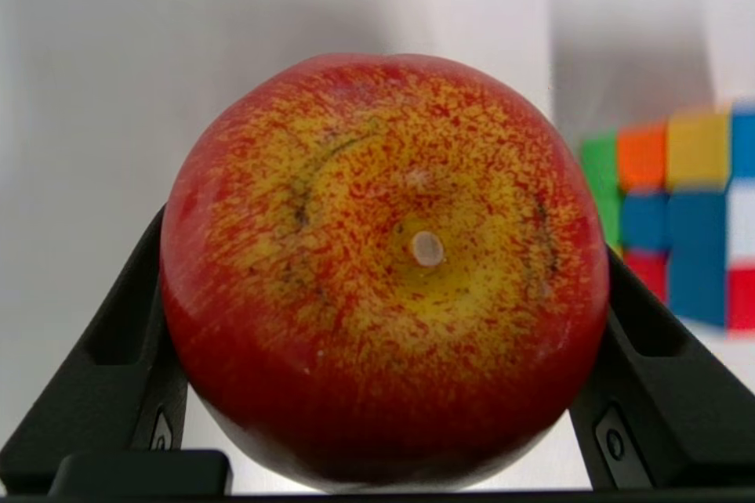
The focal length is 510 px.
Query: Treating the image as a 2D array with row 0 at the bottom, is the apple in a lower-numbered row than the puzzle cube located at 696,129?
Result: yes
Query: Would a coin placed midway between the puzzle cube located at 696,129 and the apple be on the right of the apple in the photo?
Result: yes
Query: Suppose you skip the puzzle cube located at 696,129 except when it is farther from the camera than the apple. Do you skip the puzzle cube located at 696,129?
Result: no
Query: Suppose the image were accidentally flipped top-to-bottom. On which side of centre would the puzzle cube located at 696,129 then be, right or left?
Result: right
Query: Scanning the photo bottom row first and moving up, which gets encountered earlier, the puzzle cube located at 696,129 or the apple?
Result: the apple
